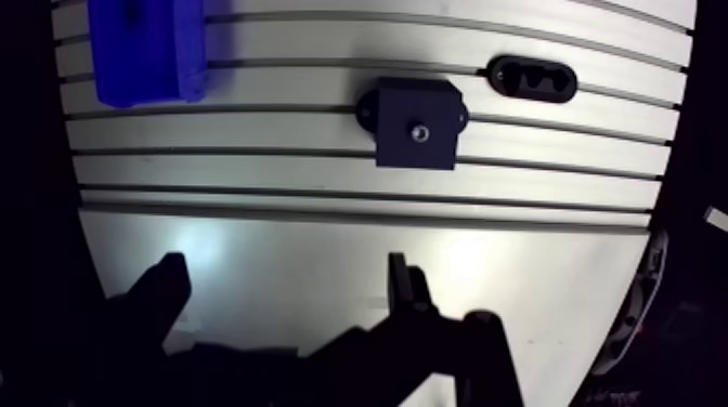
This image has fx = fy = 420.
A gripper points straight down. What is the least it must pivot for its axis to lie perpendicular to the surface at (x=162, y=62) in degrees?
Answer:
approximately 5 deg
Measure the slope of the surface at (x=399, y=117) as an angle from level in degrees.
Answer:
approximately 2 deg
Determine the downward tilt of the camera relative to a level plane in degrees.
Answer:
approximately 66 deg
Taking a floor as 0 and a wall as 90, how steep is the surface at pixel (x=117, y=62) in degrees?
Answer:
approximately 88 deg
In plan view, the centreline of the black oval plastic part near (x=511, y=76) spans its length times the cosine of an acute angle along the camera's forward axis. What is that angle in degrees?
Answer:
approximately 89 deg
